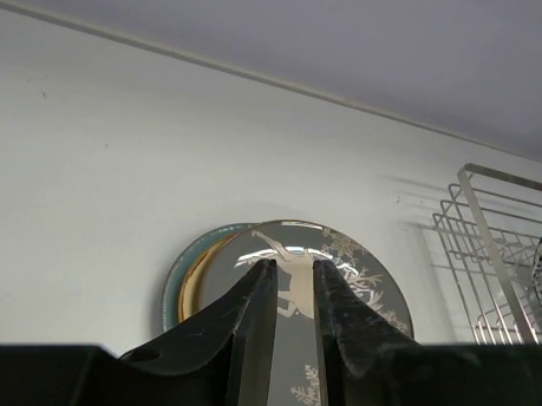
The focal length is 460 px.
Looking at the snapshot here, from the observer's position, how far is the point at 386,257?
0.56 m

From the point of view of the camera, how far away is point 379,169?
67.7cm

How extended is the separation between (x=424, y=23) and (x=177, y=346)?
713 mm

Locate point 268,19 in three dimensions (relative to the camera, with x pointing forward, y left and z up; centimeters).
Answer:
(66.5, 0.2, 26.0)

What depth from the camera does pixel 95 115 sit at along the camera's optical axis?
0.54 metres

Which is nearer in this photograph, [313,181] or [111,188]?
[111,188]

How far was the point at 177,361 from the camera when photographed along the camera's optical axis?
6.9 cm

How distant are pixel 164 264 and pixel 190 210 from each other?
7.5 centimetres

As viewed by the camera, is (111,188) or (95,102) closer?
(111,188)

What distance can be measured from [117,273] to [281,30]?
1.418 ft

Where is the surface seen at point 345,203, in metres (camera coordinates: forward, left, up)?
(0.599, -0.098, -0.001)

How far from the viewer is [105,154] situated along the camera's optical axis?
0.51 meters

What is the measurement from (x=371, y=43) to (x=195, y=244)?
44.3 cm

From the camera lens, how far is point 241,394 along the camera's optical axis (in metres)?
0.08

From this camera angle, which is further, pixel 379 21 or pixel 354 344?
pixel 379 21

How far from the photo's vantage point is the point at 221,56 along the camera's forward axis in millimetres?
707

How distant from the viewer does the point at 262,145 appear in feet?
2.00

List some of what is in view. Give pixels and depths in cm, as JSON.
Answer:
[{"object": "teal plate", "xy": [174, 289], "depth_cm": 40.9}]
